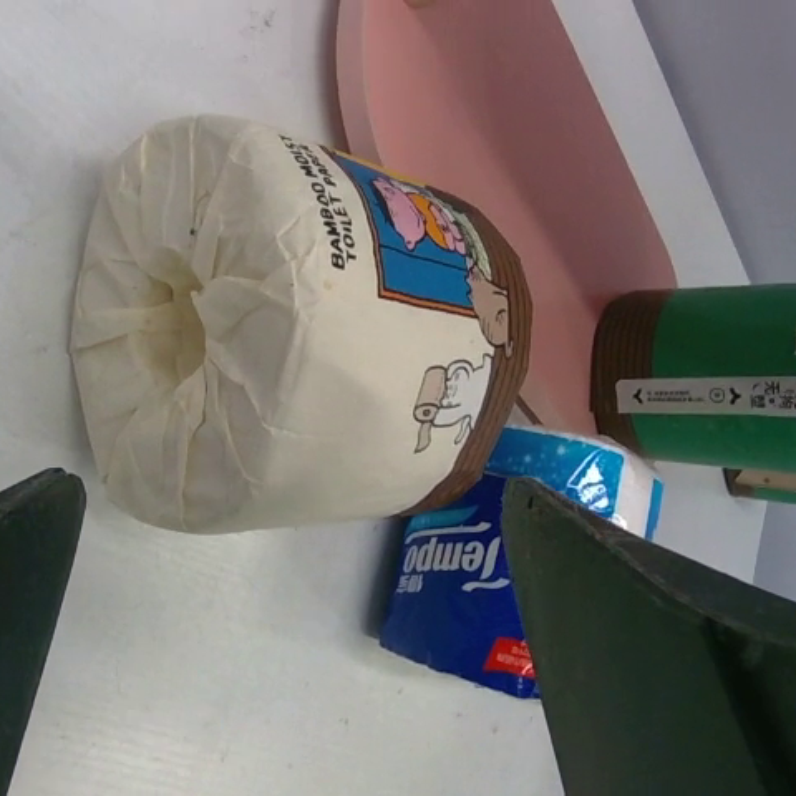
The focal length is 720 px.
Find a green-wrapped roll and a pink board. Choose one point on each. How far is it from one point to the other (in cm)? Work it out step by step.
Green-wrapped roll: pixel (733, 368), depth ≈ 37.0 cm
Pink board: pixel (470, 106), depth ≈ 33.6 cm
Offset in the image plane ≈ 18.9 cm
Depth offset = 37.0 − 33.6 = 3.4 cm
Straight-line distance = √(offset in the image plane² + depth offset²) = √(18.9² + 3.4²) = 19.2 cm
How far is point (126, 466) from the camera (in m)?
0.208
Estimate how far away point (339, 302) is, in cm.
17.0
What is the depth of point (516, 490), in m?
0.142
